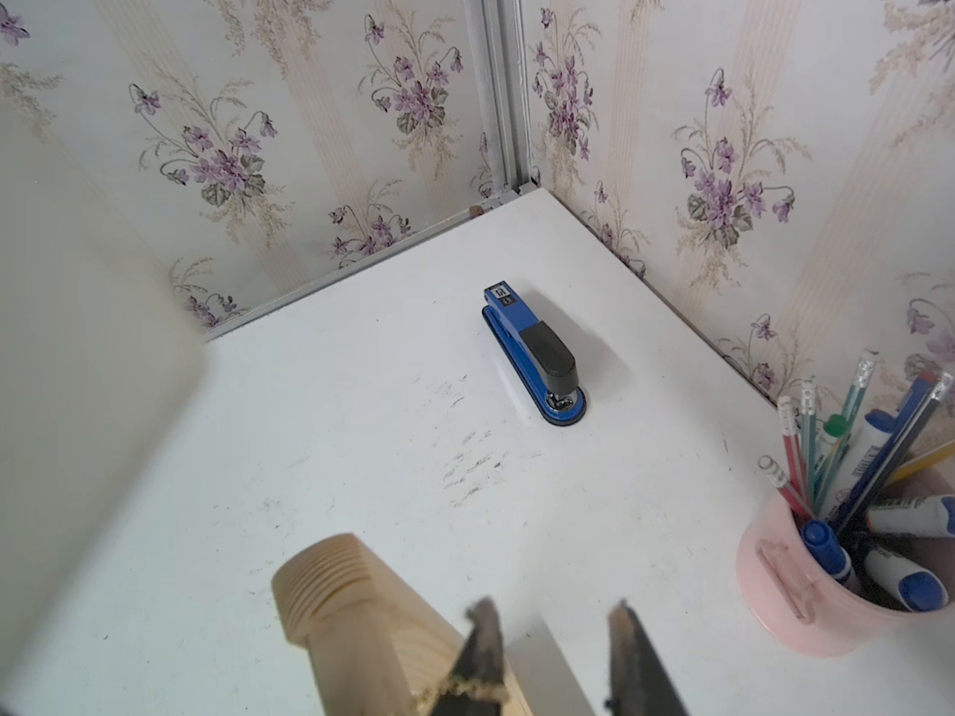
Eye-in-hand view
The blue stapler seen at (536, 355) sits 32cm from the gripper's fingertips.
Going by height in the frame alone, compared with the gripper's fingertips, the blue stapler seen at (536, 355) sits higher.
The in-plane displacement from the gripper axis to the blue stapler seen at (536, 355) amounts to 1cm to the left and 9cm down.
